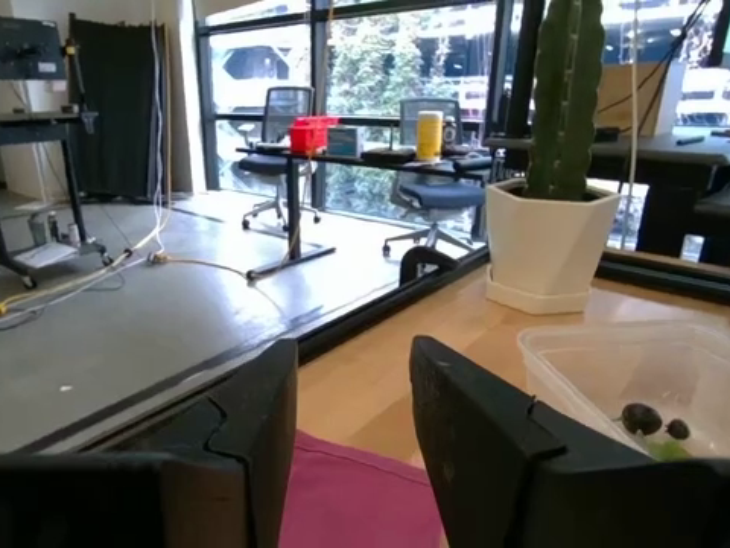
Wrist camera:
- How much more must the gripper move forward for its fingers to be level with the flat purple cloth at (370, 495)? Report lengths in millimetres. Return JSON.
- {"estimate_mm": 122}
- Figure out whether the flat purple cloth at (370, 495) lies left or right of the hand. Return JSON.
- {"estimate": "right"}
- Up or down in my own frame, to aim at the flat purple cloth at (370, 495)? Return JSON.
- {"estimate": "down"}
